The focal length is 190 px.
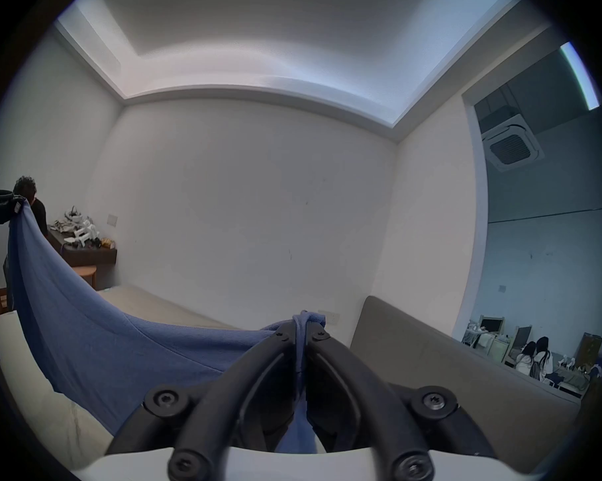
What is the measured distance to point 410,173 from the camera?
1.205m

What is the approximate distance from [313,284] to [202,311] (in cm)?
89.4

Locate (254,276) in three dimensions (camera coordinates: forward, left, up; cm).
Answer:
(131.5, 33.7, -26.0)

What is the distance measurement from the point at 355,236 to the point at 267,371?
138.9 cm

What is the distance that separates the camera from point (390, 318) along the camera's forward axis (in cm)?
93.7

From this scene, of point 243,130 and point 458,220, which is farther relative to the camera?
point 243,130

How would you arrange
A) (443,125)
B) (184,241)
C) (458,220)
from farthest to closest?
1. (184,241)
2. (443,125)
3. (458,220)

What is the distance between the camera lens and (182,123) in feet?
4.285

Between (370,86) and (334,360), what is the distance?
1.983 m

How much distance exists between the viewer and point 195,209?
51.11 inches

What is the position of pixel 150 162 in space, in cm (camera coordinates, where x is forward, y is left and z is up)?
(127.3, 138.9, 73.4)

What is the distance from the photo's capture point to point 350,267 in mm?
1370

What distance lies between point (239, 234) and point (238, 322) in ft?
2.181

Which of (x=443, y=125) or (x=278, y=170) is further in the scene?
(x=278, y=170)

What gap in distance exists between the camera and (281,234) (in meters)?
1.343

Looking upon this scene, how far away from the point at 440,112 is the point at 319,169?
103.1 cm

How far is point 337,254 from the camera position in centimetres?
136.7

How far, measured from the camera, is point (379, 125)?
4.327ft

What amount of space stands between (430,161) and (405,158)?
0.362 meters

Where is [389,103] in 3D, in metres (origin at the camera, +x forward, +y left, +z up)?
(1.336, -0.827, 1.295)

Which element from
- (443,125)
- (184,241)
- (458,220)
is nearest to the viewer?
(458,220)

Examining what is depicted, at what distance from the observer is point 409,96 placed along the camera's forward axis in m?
1.186
